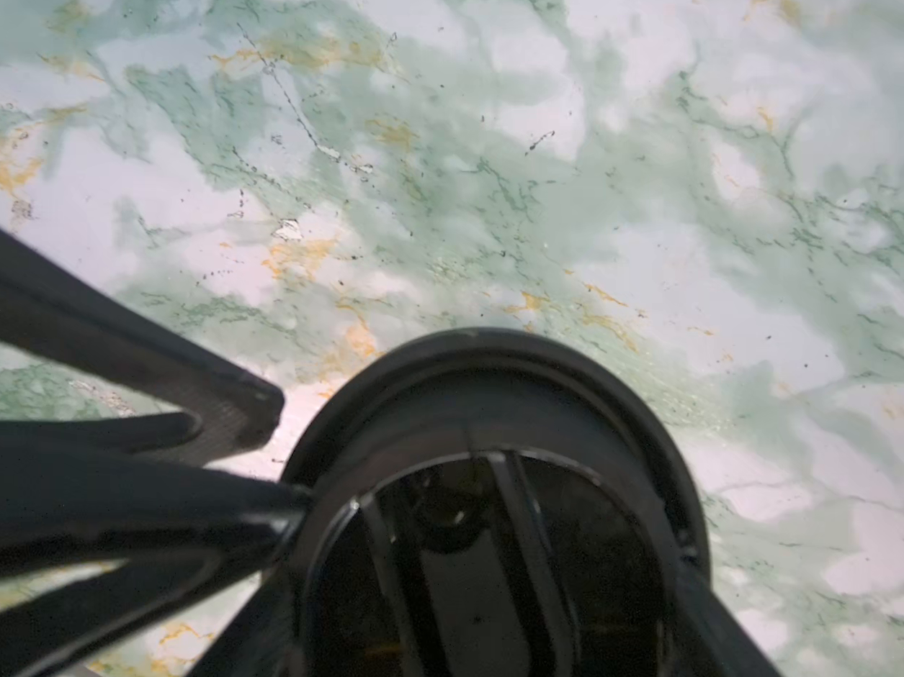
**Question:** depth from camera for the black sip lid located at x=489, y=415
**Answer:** 8 cm

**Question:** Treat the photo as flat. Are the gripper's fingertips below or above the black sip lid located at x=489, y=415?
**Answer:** below

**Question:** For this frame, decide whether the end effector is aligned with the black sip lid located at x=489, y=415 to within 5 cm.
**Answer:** yes

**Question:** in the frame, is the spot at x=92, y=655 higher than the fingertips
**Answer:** no

